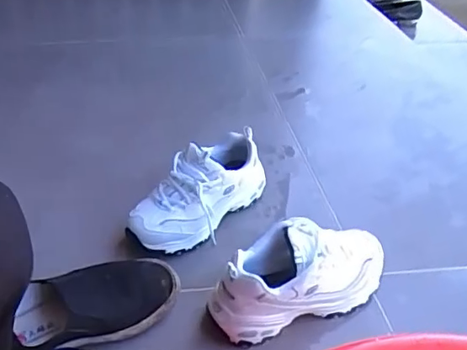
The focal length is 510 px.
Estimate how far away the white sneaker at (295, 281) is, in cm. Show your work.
Edge pixels: (206, 307), (381, 245)
Physical size across the view ≈ 23.7 cm
Apparent size = sqrt((381 - 206)^2 + (307 - 245)^2) = 186 px
Distance = focal length * physical size / apparent size = 510 * 23.7 / 186 = 65.0 cm
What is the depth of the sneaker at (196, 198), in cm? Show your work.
Edge pixels: (252, 129), (140, 244)
Physical size across the view ≈ 24.1 cm
Apparent size = sqrt((252 - 140)^2 + (244 - 129)^2) = 161 px
Distance = focal length * physical size / apparent size = 510 * 24.1 / 161 = 76.3 cm
